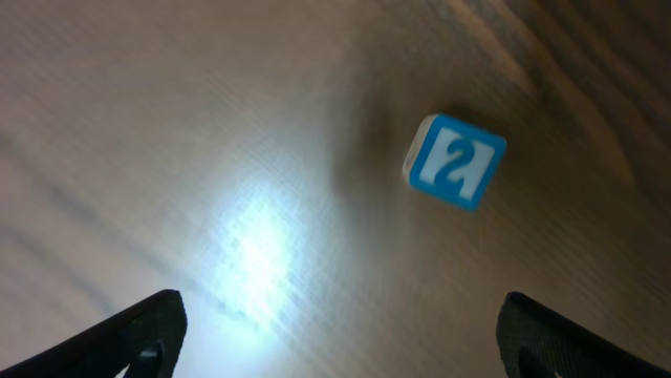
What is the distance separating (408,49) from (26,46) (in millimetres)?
194

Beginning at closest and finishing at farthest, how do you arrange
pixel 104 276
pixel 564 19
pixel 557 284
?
pixel 564 19, pixel 557 284, pixel 104 276

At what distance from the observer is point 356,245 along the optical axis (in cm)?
17.3

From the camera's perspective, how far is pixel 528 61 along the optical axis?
5.83 inches

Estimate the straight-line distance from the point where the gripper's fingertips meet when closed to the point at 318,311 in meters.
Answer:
0.093

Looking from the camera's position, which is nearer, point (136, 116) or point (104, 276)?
point (136, 116)

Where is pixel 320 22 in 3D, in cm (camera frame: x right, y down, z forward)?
(-0.8, -7.6, 15.5)

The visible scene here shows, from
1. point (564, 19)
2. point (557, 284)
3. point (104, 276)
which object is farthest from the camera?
point (104, 276)

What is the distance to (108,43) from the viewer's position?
16.9 centimetres

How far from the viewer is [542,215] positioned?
15.9cm

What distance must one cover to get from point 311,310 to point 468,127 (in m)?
0.121

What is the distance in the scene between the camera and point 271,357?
0.191m

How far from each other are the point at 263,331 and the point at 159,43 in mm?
159

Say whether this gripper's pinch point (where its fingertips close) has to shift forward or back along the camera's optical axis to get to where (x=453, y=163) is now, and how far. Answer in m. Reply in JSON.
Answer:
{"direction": "forward", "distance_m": 0.035}

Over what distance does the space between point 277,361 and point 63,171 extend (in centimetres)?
15.8

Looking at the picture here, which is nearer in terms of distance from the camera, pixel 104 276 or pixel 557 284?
pixel 557 284

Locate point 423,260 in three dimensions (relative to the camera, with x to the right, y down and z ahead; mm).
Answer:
(42, 36, 170)

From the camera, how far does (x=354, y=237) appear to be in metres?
0.172

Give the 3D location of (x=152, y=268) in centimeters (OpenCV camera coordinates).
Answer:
(-10.4, 4.4, 19.0)

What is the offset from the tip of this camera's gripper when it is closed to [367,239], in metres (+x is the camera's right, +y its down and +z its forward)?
(0.015, -0.009, 0.076)

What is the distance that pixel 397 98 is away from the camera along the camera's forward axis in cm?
15.7

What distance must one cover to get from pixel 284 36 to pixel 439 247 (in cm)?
12.5

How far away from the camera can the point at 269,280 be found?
182mm

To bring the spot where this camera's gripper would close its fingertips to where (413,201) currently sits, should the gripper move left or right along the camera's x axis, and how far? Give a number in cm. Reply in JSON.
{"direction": "right", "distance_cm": 3.7}

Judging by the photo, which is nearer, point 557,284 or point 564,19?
point 564,19

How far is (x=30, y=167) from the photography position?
0.612 ft

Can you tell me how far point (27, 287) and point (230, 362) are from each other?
0.131 metres
